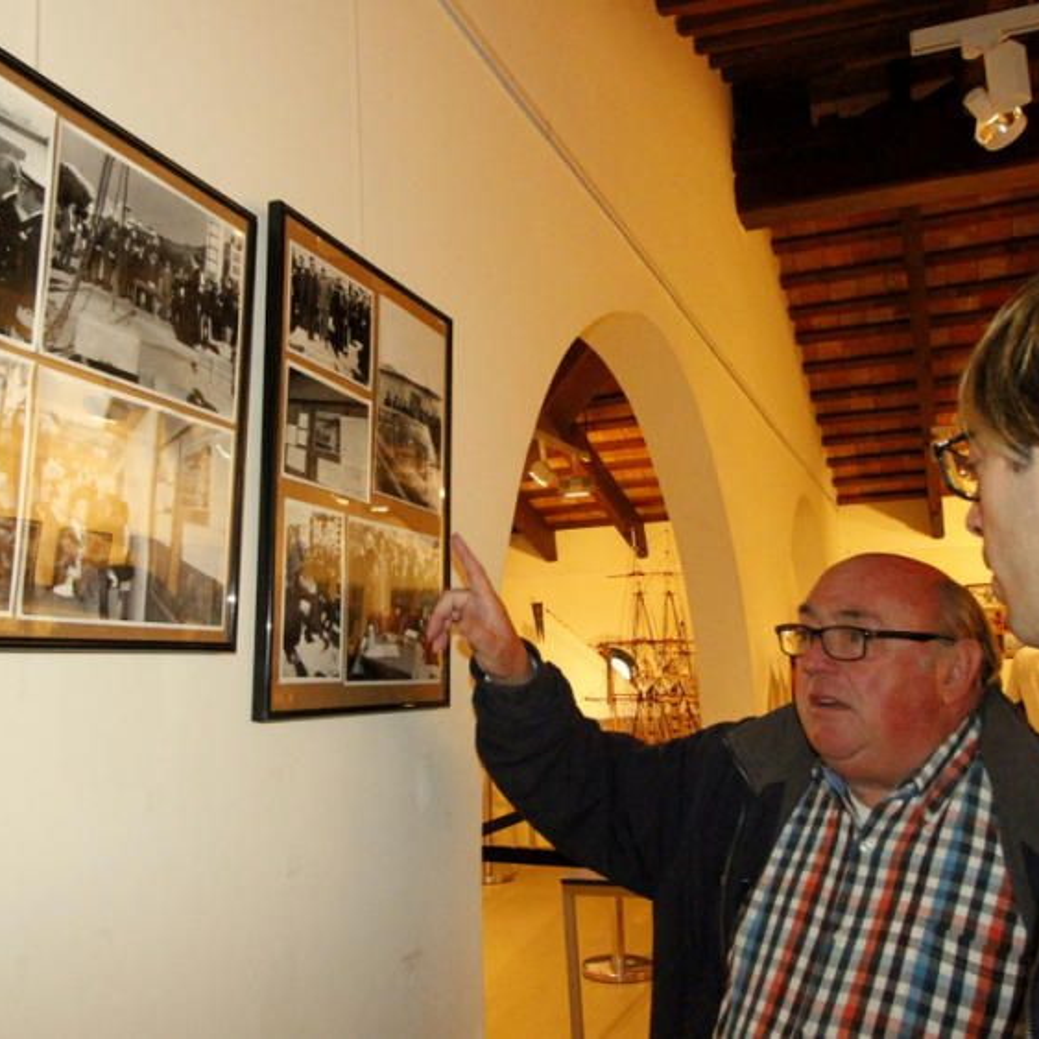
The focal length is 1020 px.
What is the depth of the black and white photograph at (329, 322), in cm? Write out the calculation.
Edge pixels: (291, 242), (368, 384)
Real span ≈ 26.7 cm
Span in pixels = √((368 − 291)² + (384 − 242)²) = 162 px
Distance = focal length × real span / span in pixels = 1020 × 26.7 / 162 = 168.1 cm
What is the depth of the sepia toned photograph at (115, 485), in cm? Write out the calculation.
Edge pixels: (105, 389), (105, 622)
Real span ≈ 28.0 cm
Span in pixels = 622 − 389 = 233 px
Distance = focal length × real span / span in pixels = 1020 × 28.0 / 233 = 122.6 cm
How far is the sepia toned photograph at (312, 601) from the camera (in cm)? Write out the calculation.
Edge pixels: (311, 503), (310, 680)
Real span ≈ 27.7 cm
Span in pixels = √((311 − 310)² + (680 − 503)²) = 177 px
Distance = focal length × real span / span in pixels = 1020 × 27.7 / 177 = 159.6 cm
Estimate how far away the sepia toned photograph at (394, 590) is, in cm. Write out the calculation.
Edge pixels: (396, 526), (391, 681)
Real span ≈ 27.8 cm
Span in pixels = √((396 − 391)² + (681 − 526)²) = 155 px
Distance = focal length × real span / span in pixels = 1020 × 27.8 / 155 = 182.9 cm
